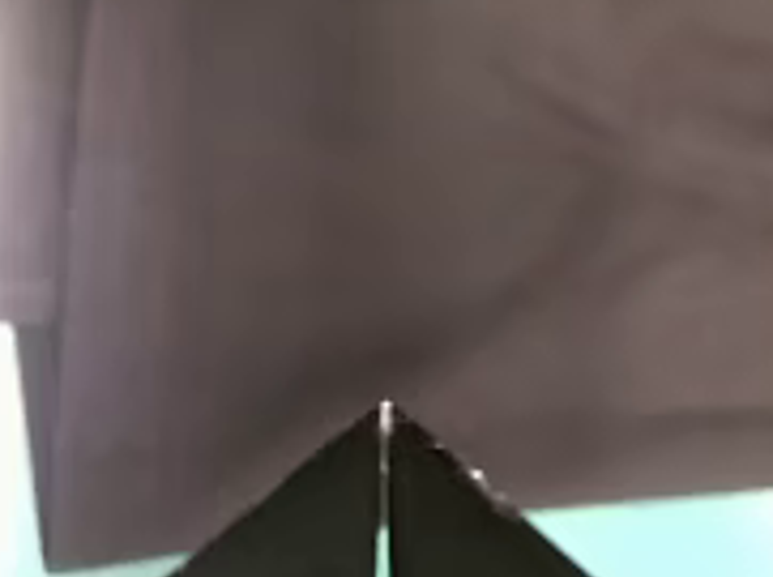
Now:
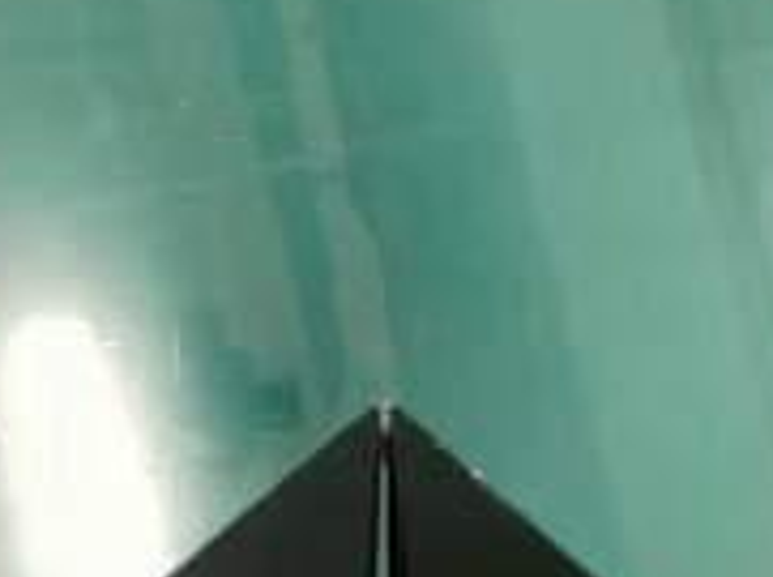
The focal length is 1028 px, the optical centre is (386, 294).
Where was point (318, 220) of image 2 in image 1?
out of view
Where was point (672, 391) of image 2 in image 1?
out of view
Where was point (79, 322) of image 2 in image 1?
out of view
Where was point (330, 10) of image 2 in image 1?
out of view
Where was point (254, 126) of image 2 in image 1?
out of view
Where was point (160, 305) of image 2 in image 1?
out of view
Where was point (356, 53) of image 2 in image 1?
out of view
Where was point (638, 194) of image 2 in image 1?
out of view
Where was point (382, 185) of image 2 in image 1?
out of view
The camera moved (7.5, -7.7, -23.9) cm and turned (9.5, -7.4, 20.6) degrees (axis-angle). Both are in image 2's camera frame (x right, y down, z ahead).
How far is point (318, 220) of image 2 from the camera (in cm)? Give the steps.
Same point in image 1: out of view, so can't triangulate
Depth by eye ≈ 49.1 cm
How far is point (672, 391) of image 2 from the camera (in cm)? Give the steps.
Same point in image 1: out of view, so can't triangulate
Depth by eye ≈ 51.6 cm
